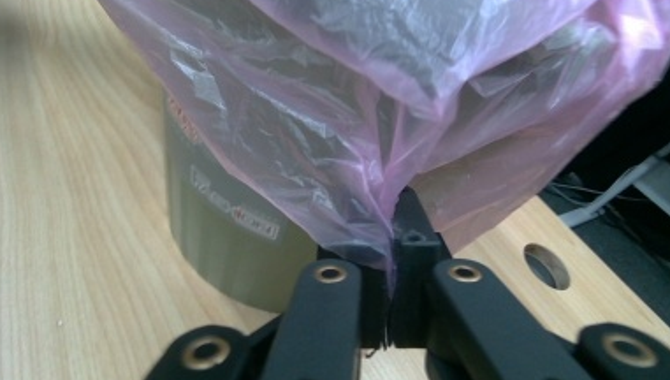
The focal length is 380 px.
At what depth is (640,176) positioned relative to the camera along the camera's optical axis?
1541 millimetres

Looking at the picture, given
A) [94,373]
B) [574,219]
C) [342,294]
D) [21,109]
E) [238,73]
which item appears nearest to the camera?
[342,294]

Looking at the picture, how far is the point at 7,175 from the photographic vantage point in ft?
0.743

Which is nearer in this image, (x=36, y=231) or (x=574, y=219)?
(x=36, y=231)

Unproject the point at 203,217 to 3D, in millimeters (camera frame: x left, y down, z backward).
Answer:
(63, 13, -184)

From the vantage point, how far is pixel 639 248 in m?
1.711

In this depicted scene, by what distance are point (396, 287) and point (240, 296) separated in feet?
0.516

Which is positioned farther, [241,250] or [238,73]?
[241,250]

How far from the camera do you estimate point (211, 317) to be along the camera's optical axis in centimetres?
21.3

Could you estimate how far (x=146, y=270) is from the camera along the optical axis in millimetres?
218

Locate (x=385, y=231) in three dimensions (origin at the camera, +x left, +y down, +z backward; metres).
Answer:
(-0.011, 0.009, -0.084)

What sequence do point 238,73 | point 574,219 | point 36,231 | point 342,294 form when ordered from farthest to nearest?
point 574,219, point 36,231, point 238,73, point 342,294

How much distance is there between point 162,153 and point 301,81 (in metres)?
0.224

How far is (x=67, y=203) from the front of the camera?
0.228m

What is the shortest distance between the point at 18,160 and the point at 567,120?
0.944ft

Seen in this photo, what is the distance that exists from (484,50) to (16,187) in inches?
10.27

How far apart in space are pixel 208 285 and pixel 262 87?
16.7 cm

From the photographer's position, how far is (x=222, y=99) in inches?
3.65

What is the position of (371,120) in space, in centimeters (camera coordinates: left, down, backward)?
(-0.8, -1.5, -8.5)

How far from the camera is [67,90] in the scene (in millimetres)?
286

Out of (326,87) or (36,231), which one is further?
(36,231)

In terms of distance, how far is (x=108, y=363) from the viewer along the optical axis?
182 millimetres

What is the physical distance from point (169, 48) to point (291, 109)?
35mm
